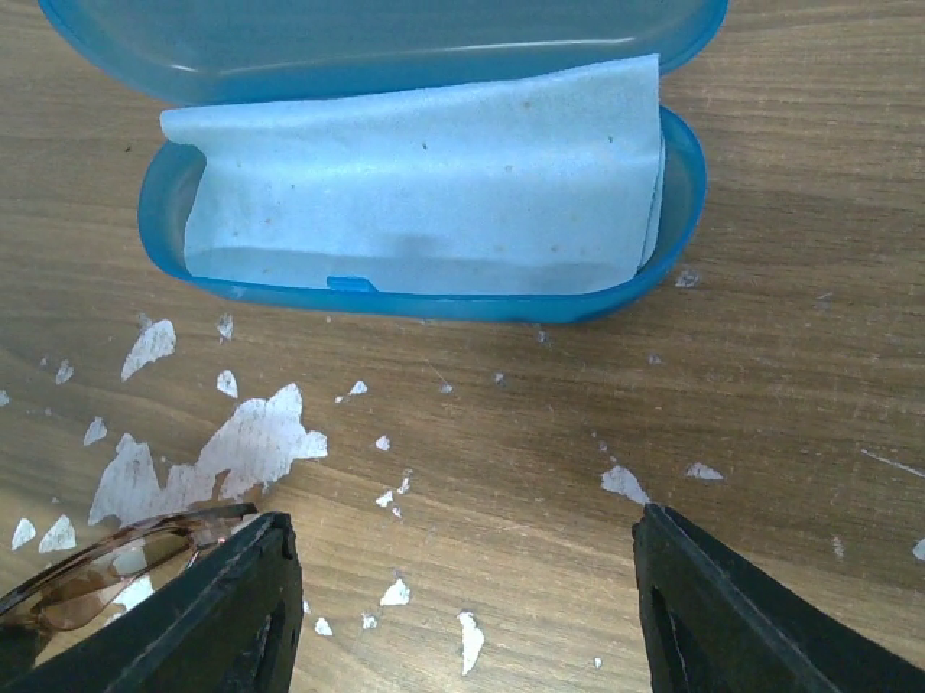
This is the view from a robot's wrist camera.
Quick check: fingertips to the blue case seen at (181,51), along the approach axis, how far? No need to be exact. 9 centimetres
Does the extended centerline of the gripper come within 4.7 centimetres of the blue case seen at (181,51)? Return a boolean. False
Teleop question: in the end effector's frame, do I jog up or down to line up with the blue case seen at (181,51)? Up
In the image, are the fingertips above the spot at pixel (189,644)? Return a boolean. True
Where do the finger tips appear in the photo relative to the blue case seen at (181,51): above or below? Below
